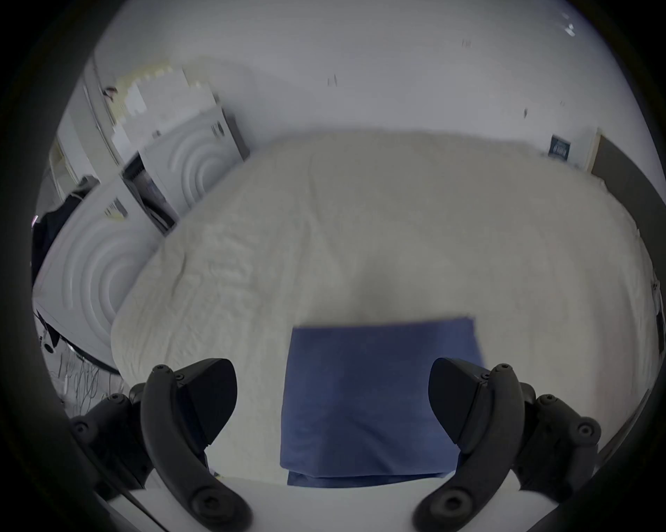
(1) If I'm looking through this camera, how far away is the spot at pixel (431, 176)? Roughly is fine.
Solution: I'd say 43 cm.
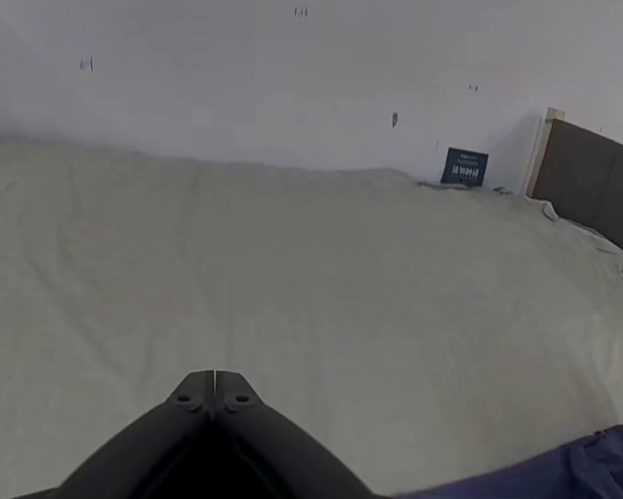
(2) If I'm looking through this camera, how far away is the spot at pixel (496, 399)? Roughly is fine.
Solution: I'd say 42 cm.
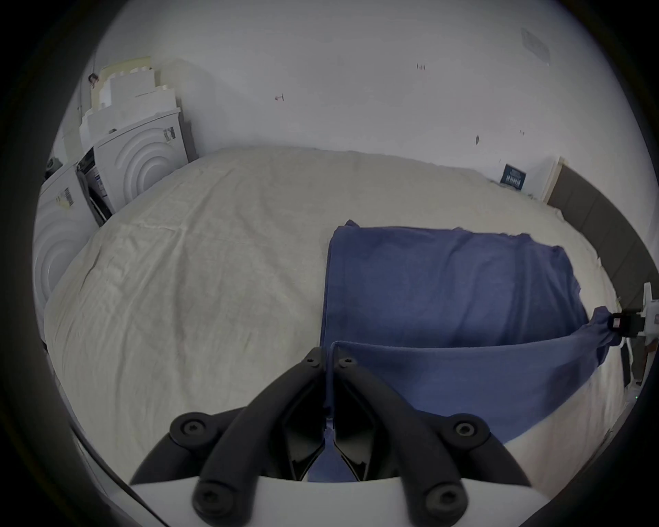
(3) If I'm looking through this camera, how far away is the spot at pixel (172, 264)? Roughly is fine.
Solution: I'd say 26 cm.
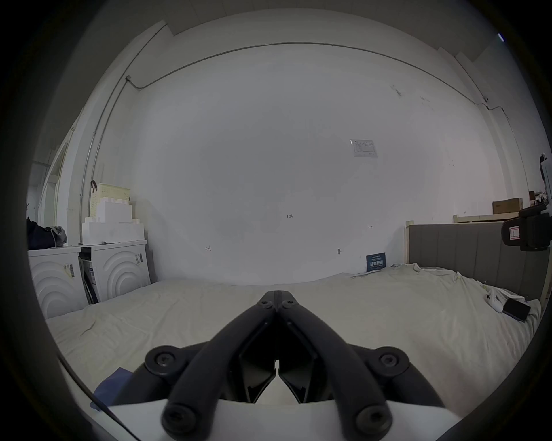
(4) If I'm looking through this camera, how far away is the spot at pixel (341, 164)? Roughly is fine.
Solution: I'd say 115 cm.
